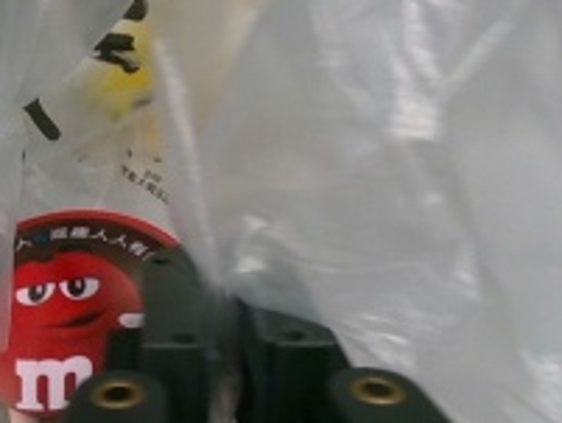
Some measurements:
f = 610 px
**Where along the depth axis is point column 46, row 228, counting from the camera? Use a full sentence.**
The camera sees point column 46, row 228 at a depth of 11.1 cm.

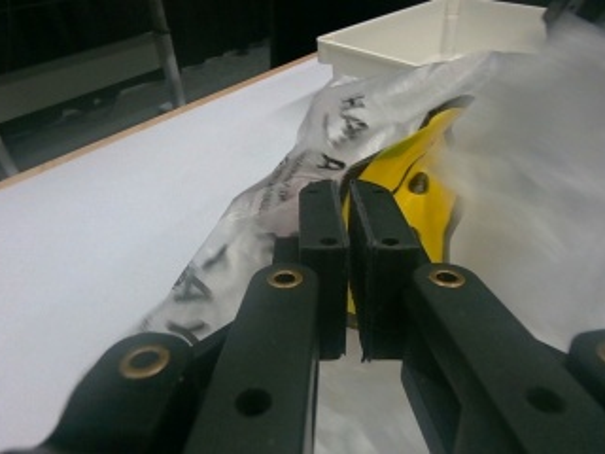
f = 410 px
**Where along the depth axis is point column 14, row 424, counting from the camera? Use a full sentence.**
The camera sees point column 14, row 424 at a depth of 21.0 cm.

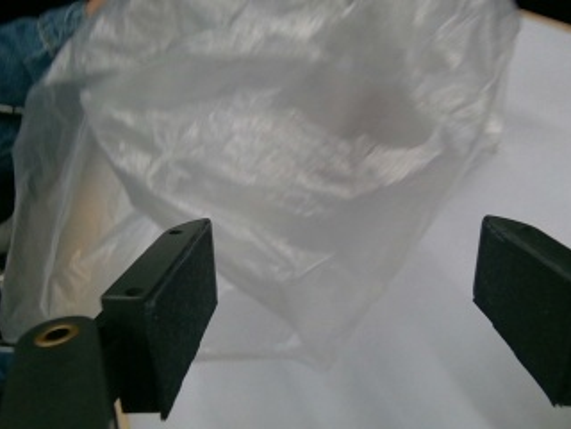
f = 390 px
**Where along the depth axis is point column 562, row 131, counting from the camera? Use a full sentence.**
The camera sees point column 562, row 131 at a depth of 29.4 cm.

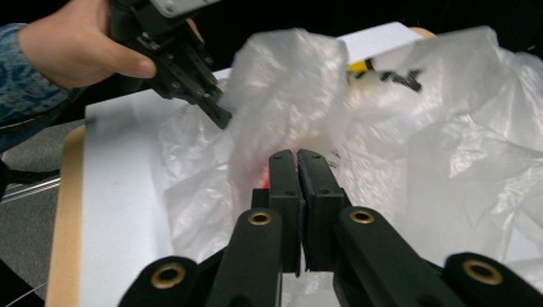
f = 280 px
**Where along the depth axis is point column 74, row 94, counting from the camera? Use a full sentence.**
The camera sees point column 74, row 94 at a depth of 27.9 cm.

